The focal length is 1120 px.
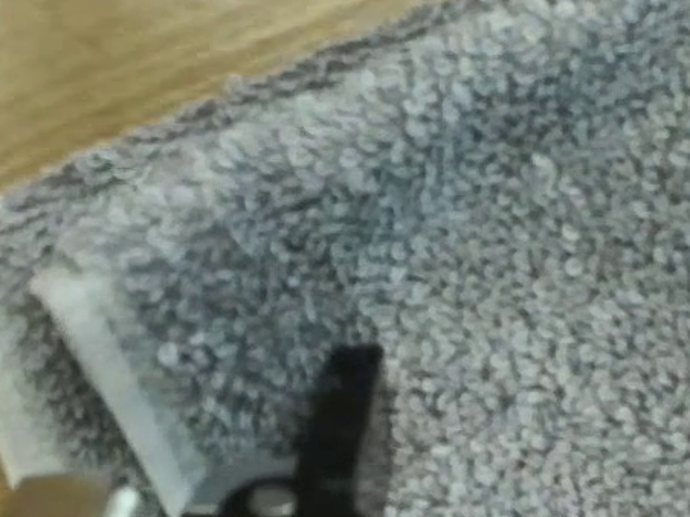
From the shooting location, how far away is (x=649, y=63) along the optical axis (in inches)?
7.21

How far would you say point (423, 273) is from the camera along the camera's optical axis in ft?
0.607

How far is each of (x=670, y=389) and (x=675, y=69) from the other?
56 mm

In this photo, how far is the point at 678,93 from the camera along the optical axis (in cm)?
18.5

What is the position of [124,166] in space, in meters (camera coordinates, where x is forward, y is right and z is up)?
(0.180, -0.033, 0.014)

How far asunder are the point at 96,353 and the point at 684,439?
0.100 m

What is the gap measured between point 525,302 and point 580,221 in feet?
0.055

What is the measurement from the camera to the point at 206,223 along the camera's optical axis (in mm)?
177

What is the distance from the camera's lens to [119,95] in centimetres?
18.8

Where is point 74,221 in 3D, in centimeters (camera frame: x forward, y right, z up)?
(17.9, -4.1, 0.6)

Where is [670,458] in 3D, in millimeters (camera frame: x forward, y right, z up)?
(192, 58, -35)

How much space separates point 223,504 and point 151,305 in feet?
0.203

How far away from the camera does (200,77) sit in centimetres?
18.9

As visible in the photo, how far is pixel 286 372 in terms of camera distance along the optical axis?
181 mm

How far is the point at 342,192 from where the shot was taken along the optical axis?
0.179 meters

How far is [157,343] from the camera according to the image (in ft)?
0.580

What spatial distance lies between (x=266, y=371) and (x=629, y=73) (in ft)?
0.253

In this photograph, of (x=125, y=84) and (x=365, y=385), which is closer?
(x=365, y=385)

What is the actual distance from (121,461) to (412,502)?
0.047 meters
